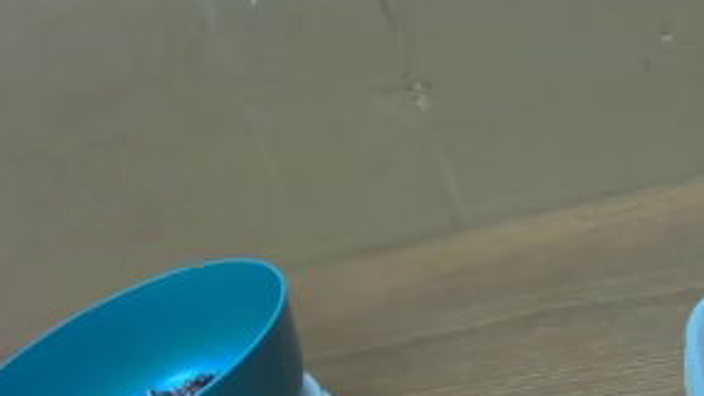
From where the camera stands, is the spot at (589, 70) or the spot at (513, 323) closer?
the spot at (513, 323)
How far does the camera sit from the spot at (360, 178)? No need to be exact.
670 mm
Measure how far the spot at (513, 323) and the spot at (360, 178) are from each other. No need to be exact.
220 mm
